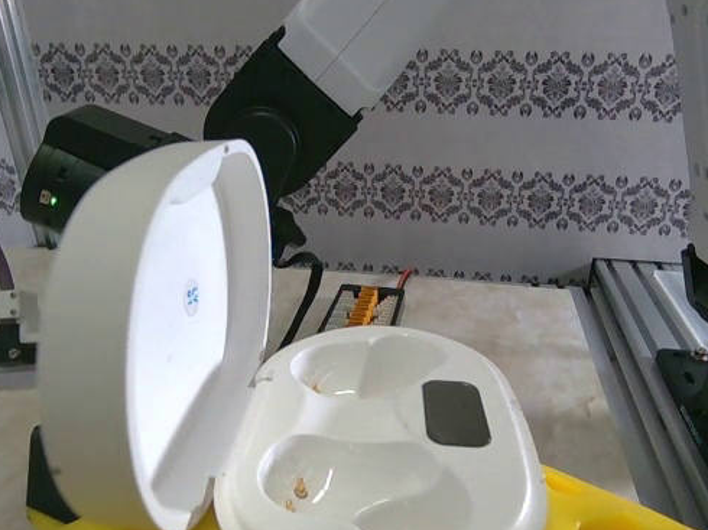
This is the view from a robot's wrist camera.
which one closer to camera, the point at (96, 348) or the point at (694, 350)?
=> The point at (96, 348) is in front.
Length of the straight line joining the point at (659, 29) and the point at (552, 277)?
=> Just about 11.7 in.
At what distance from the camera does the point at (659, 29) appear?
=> It's roughly 22.9 in from the lens.
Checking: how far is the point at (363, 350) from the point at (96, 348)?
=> I'd say 2.2 in.
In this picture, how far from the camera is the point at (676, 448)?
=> Around 15.6 in.
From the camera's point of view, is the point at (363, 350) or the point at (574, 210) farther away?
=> Farther: the point at (574, 210)
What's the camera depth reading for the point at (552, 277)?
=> The point at (552, 277) sits about 27.9 in away.
